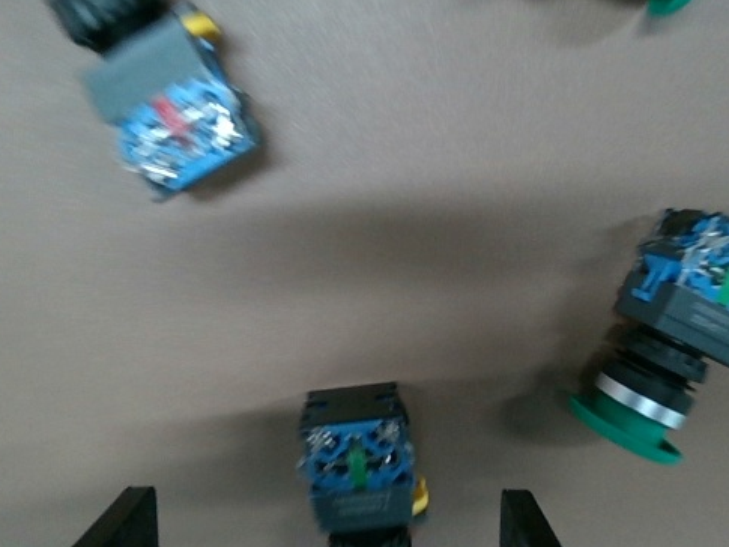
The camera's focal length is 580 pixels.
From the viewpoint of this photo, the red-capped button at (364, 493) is 7 in away.
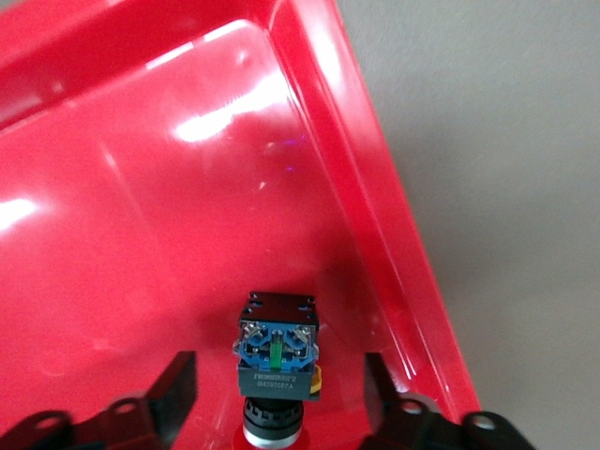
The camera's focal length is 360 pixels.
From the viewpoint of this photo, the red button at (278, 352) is 6 in away.
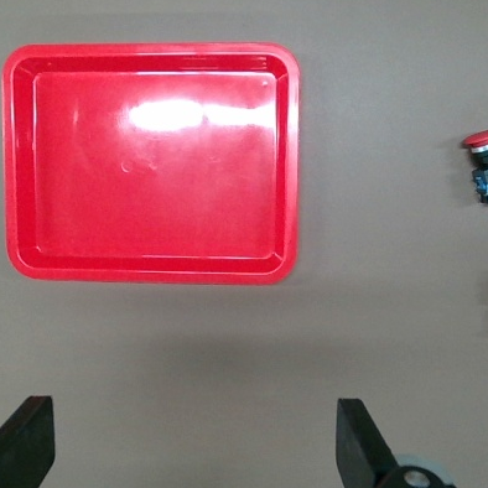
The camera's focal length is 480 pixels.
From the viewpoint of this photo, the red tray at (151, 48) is 20 in away.
